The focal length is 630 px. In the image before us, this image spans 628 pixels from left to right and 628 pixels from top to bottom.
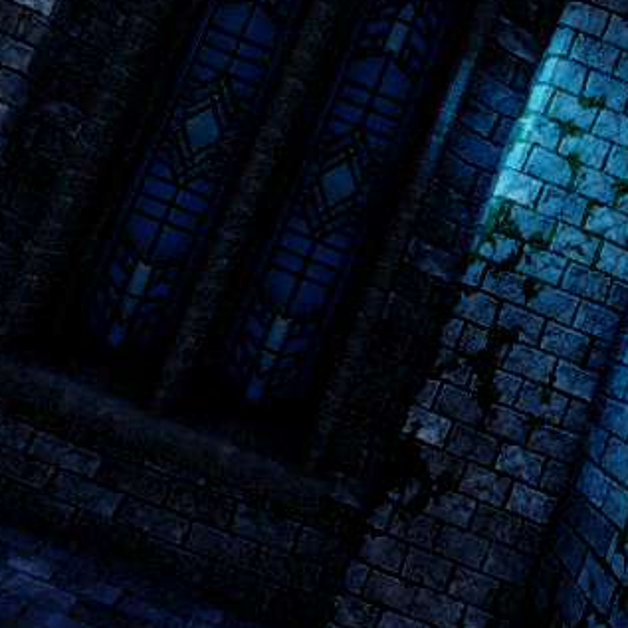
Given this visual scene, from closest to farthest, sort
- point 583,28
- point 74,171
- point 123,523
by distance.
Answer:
point 583,28 < point 74,171 < point 123,523

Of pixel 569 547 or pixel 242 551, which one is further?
pixel 242 551

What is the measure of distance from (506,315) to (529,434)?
698 mm

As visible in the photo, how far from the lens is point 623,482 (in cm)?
327

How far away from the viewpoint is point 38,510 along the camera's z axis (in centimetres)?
417

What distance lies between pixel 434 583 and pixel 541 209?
2240mm

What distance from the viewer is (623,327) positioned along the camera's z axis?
379 centimetres

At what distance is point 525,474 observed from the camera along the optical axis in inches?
146

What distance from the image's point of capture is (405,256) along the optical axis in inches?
155

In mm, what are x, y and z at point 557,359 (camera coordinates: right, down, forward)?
(1435, 250, 3648)

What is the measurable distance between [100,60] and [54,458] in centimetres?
247

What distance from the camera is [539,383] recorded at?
144 inches

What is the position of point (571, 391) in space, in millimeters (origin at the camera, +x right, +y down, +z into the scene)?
(1515, 433, 3658)

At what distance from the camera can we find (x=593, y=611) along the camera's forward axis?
10.4 ft

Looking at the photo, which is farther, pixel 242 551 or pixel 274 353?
pixel 274 353

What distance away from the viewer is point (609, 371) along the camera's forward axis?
380 cm

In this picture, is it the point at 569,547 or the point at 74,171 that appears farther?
the point at 74,171

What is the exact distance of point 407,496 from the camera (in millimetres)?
3751

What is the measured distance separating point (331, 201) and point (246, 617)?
260cm

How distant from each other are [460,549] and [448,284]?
60.5 inches

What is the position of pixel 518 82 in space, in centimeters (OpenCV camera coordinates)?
(132, -149, 382)

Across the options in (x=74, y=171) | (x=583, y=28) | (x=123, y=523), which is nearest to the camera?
(x=583, y=28)

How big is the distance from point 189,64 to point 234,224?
1.30 meters
